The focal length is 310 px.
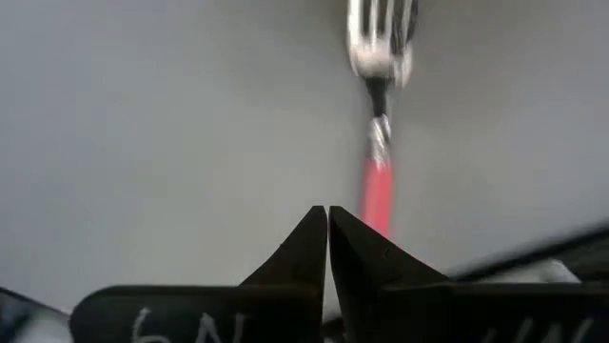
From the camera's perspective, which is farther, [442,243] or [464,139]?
[442,243]

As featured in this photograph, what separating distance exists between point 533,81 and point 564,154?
0.143ft

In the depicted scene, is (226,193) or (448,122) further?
(226,193)

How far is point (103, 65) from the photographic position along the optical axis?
14.8 cm

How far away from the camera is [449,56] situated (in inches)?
4.83

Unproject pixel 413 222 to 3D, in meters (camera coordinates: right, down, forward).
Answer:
(0.065, 0.032, 0.182)

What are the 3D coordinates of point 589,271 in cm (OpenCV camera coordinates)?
(16.3, 5.9, 17.4)

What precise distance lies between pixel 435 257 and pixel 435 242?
15mm

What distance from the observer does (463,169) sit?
0.507 ft

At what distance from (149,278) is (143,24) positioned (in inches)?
8.77

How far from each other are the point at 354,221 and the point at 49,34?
16.1 cm

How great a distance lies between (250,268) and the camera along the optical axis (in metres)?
0.238

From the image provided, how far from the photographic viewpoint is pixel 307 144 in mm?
159

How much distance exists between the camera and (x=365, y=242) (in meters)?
0.077

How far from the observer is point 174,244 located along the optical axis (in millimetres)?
232

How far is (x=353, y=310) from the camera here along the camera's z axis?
78mm

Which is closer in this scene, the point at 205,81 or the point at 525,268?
the point at 205,81

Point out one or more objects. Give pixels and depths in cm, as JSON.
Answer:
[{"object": "red-handled fork", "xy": [377, 181], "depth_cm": 16.7}]
